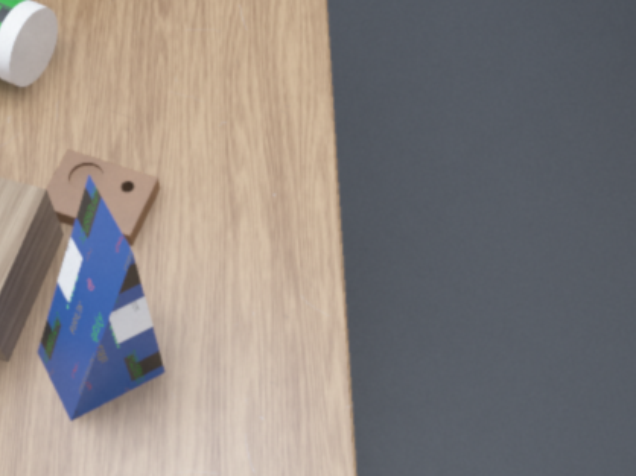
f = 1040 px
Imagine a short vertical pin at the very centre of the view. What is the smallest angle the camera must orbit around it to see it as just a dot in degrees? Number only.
28

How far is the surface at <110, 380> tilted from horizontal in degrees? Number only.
90

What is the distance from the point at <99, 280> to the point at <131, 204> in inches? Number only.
6.8

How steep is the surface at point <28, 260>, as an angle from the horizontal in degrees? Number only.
90

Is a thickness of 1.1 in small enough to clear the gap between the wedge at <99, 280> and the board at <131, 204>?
Yep.

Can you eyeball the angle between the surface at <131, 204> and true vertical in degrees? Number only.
90

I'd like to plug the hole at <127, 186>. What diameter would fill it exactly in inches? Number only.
0.4

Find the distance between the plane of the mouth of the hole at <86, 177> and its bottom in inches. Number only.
0.2

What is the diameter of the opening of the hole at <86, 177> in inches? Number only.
1.1

